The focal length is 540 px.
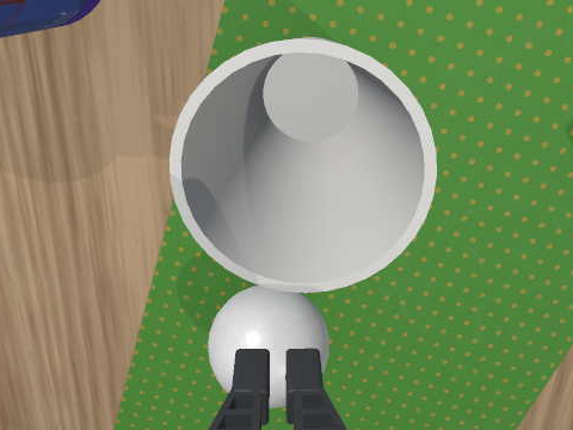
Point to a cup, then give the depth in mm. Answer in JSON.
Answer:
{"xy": [302, 165], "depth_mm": 218}

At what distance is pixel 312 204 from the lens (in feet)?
0.617

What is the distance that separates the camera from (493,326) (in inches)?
10.94

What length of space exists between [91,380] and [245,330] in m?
0.130

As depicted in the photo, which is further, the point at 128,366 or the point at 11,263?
the point at 128,366

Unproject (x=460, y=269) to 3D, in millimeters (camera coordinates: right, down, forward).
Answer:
(85, 27, 266)

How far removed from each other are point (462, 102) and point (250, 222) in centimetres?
12.1

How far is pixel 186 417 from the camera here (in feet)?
1.034

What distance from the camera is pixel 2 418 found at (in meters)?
0.326

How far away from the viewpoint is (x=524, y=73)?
0.227 metres

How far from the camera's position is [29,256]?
0.280m

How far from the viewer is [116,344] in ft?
0.981

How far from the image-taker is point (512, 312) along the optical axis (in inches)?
10.78

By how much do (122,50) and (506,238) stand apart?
0.196 meters

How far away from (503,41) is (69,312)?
250 millimetres

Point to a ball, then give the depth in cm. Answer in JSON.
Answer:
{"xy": [265, 329], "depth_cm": 23.1}

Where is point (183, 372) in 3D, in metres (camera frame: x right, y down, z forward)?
(-0.057, 0.087, 0.302)
